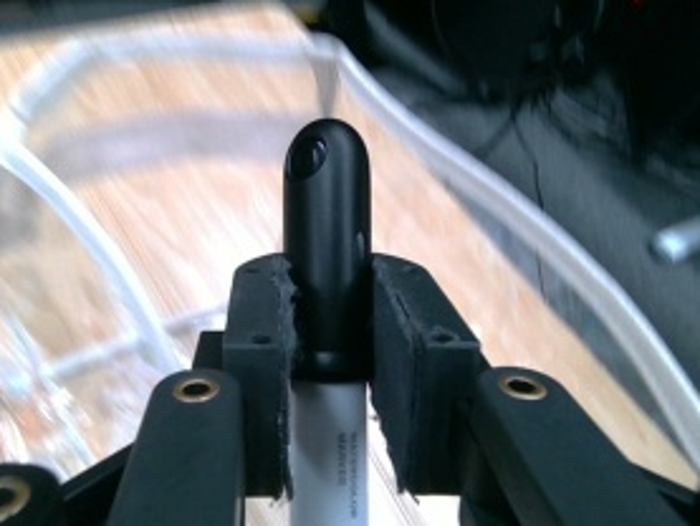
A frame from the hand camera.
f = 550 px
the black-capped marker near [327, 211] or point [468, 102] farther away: Point [468, 102]
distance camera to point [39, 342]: 0.32 m
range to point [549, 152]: 1.73 m
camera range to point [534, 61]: 1.70 m
